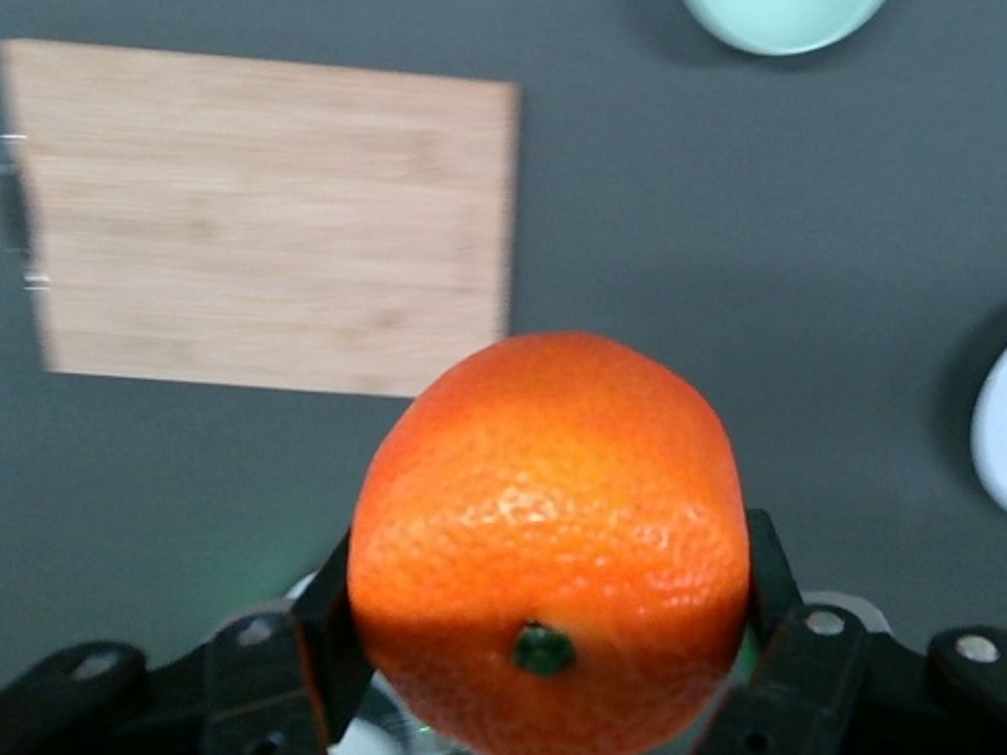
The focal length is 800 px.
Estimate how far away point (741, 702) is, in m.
0.089
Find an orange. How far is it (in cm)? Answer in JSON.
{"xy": [552, 552], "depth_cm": 10.8}
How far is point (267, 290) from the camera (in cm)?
57.3
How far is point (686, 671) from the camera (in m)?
0.116
